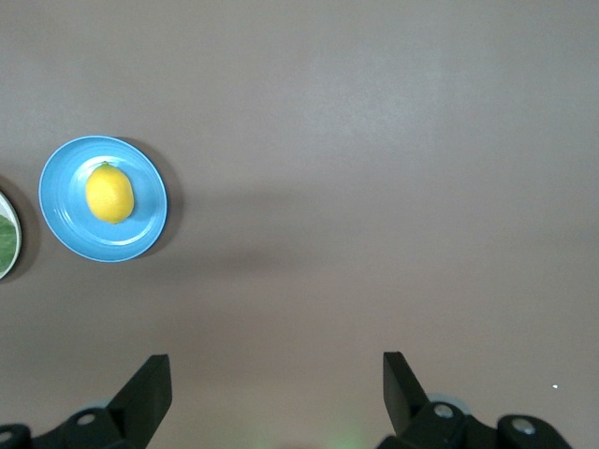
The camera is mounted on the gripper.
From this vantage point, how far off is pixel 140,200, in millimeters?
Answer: It's roughly 567 millimeters from the lens.
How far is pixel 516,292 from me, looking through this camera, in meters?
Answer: About 0.603 meters from the camera.
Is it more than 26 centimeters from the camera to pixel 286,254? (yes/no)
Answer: yes
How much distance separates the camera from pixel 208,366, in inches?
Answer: Looks like 25.0 inches.
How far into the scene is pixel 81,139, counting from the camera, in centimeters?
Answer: It's about 53.3 centimeters away.
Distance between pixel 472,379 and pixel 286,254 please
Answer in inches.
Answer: Looks like 15.7 inches.
